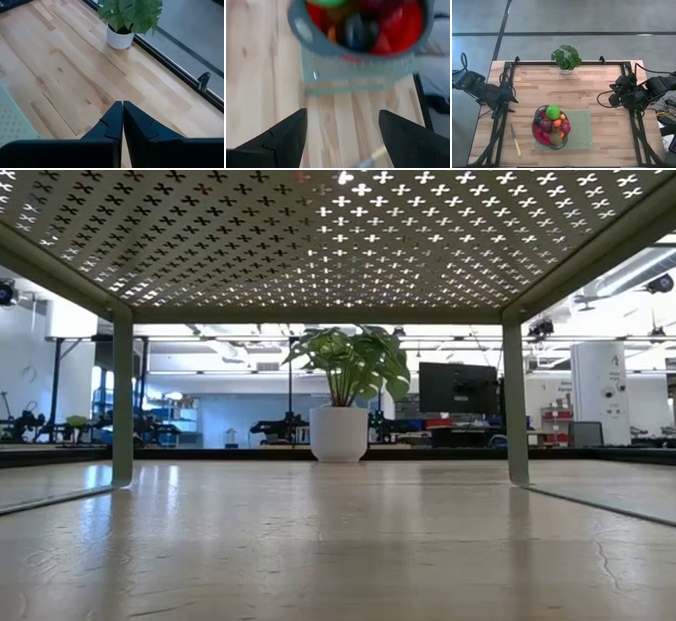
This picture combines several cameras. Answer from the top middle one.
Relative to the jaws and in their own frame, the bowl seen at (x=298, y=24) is 50 mm left, 59 mm up and 128 mm forward.
